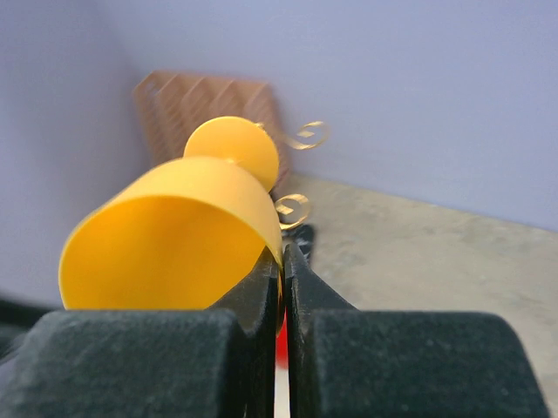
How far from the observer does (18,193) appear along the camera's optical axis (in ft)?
2.263

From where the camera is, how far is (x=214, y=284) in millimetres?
178

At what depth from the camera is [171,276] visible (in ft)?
0.560

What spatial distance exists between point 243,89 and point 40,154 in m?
0.447

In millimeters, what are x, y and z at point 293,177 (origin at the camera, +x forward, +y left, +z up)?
(907, -22, 96)

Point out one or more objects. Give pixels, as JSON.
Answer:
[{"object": "yellow wine glass", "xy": [174, 231]}]

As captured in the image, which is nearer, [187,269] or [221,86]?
[187,269]

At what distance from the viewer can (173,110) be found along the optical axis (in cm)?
82.2

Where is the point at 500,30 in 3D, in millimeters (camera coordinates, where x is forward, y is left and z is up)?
(448, -285, 244)

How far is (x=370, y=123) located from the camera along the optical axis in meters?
0.666

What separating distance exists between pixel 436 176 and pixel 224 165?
2.127 feet

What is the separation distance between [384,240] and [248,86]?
0.438 meters

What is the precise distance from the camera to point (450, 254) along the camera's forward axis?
2.268 feet

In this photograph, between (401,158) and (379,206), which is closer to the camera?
(401,158)

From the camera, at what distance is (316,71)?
0.624 metres

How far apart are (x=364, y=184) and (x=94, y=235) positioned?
0.738 metres

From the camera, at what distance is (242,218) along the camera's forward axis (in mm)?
117

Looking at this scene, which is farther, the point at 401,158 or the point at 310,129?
the point at 310,129
